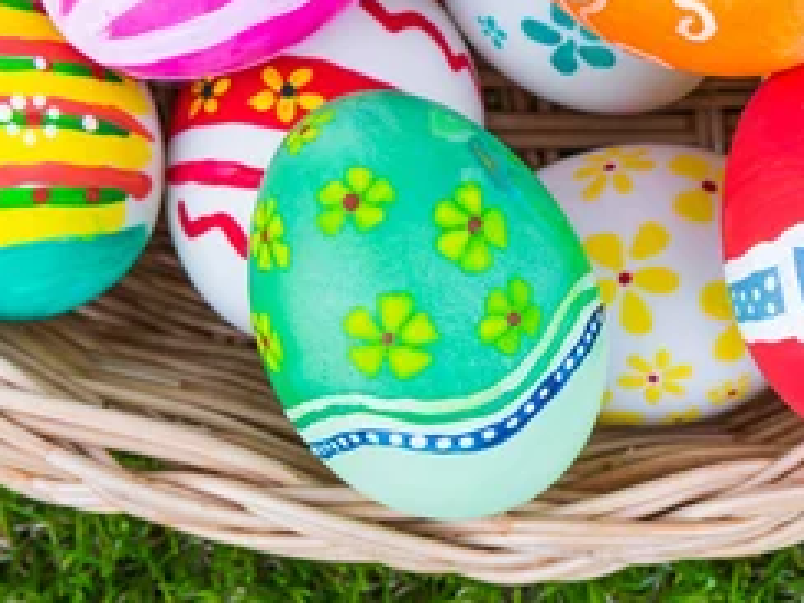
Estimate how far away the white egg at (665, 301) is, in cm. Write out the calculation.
Endpoints: (623, 144), (675, 424)
Actual size ≈ 3.9 cm
Size in pixels = √((675 - 623)² + (424 - 144)²) = 285 px
Focal length ≈ 3950 px
Distance = focal length · actual size / size in pixels = 3950 · 3.9 / 285 = 54.1 cm
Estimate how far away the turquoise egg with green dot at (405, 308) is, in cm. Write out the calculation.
Endpoints: (426, 99), (426, 519)
Actual size ≈ 5.4 cm
Size in pixels = 519 - 99 = 420 px
Distance = focal length · actual size / size in pixels = 3950 · 5.4 / 420 = 50.8 cm
